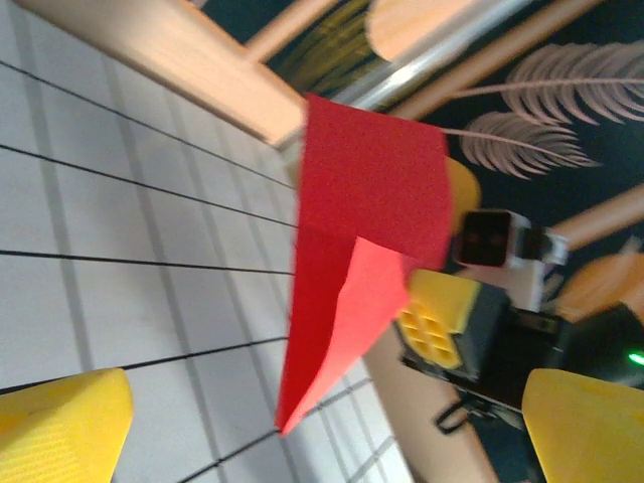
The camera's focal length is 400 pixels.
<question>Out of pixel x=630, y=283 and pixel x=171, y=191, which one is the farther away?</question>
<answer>Pixel x=630, y=283</answer>
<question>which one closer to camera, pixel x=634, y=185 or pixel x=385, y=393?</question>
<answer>Pixel x=634, y=185</answer>
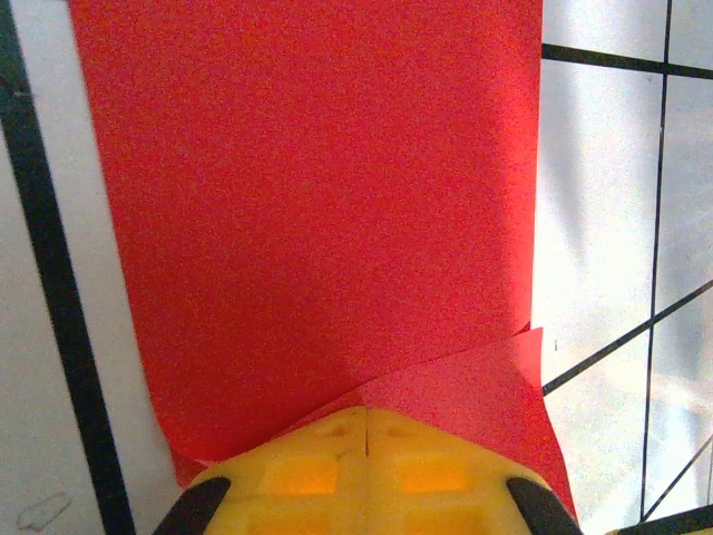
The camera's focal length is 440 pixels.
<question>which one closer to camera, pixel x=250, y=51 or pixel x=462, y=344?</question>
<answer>Pixel x=250, y=51</answer>
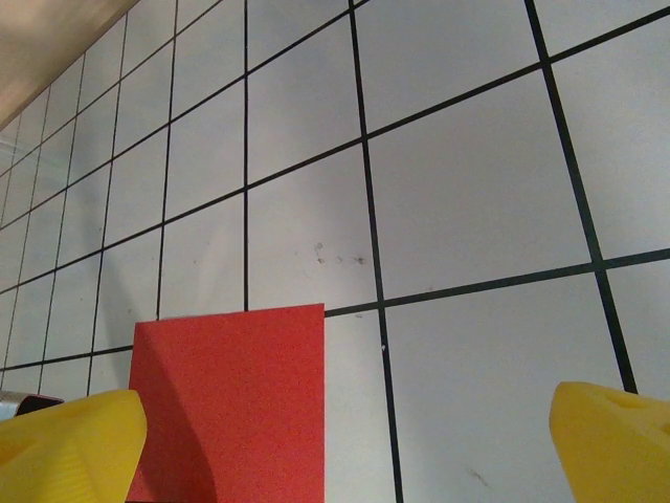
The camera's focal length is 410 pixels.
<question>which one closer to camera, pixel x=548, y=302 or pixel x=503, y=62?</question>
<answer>Pixel x=548, y=302</answer>
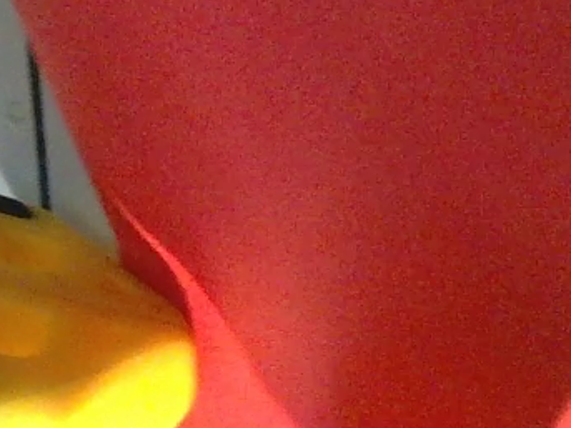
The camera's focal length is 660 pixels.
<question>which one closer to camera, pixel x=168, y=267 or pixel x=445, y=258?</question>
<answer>Pixel x=445, y=258</answer>
